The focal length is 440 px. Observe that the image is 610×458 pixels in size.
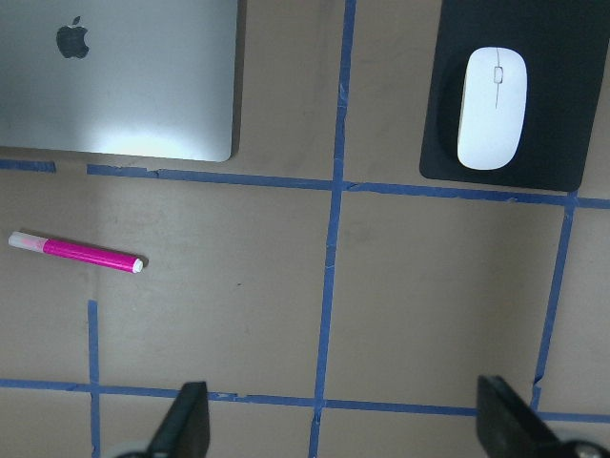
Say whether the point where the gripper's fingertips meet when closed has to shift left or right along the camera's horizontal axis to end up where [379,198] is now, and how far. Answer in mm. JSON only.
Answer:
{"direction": "right", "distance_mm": 59}

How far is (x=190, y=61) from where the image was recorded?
16.31 inches

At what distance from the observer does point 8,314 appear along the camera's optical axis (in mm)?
464

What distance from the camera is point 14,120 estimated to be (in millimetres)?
422

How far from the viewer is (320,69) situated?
0.421m

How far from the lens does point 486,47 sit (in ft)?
1.359

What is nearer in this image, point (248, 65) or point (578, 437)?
point (248, 65)

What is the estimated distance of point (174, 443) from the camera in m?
0.110

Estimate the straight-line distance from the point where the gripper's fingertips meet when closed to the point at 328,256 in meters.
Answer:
0.297

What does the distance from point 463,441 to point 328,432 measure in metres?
0.153

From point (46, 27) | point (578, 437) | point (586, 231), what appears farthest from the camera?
point (578, 437)

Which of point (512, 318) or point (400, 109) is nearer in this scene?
point (400, 109)

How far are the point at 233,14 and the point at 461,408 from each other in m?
0.471

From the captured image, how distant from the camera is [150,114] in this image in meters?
0.423

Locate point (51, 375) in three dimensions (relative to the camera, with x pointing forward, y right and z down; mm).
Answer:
(477, -282, 163)

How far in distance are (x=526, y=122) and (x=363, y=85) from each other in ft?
0.542

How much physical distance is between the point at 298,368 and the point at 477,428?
35.0cm

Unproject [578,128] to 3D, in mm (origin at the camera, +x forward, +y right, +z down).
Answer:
(433, 264, -96)

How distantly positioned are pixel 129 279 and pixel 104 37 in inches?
9.29

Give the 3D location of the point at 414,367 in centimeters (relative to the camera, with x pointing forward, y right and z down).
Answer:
(47.9, 11.2, 15.4)

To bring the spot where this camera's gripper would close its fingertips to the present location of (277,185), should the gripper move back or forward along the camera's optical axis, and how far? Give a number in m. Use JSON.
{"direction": "forward", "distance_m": 0.282}

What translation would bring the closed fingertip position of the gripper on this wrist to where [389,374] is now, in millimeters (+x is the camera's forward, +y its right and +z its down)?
(320, 75, 102)

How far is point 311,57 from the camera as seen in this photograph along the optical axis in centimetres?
41.9

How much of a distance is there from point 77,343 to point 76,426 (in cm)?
10.0

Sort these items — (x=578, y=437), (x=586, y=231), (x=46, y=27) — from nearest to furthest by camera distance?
(x=46, y=27) < (x=586, y=231) < (x=578, y=437)

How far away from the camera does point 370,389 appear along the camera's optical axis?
0.483m
